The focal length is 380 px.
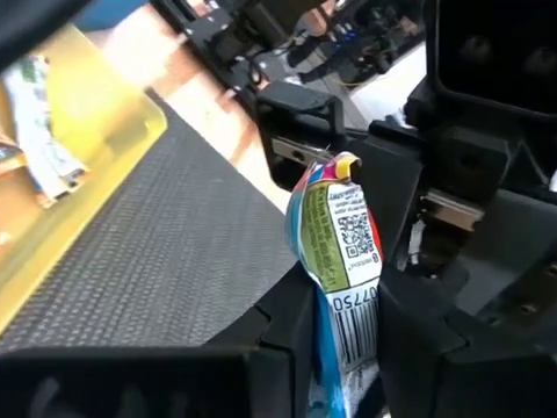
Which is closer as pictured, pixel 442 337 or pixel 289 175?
pixel 442 337

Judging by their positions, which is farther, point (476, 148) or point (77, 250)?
point (77, 250)

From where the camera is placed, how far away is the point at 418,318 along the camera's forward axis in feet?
0.220

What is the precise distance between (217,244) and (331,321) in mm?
361

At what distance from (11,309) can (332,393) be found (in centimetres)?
18.3

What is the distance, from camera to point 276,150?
174 mm

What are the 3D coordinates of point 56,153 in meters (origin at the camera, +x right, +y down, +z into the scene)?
(-0.174, -0.043, 0.309)

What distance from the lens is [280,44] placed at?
57.9 cm

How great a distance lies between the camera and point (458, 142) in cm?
12.4

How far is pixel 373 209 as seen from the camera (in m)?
0.128

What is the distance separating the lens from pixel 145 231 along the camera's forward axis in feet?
1.213

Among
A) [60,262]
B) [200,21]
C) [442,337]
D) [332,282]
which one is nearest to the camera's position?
[442,337]

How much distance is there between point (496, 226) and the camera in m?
0.109

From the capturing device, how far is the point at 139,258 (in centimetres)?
35.1

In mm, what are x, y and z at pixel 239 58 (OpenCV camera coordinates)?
(-63, -247, 627)

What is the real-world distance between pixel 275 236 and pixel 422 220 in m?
0.403

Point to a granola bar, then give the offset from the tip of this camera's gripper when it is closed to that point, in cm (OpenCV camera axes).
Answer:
[335,251], offset (-0.6, -1.0, -1.9)

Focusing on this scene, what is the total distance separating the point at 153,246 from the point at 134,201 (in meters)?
0.049
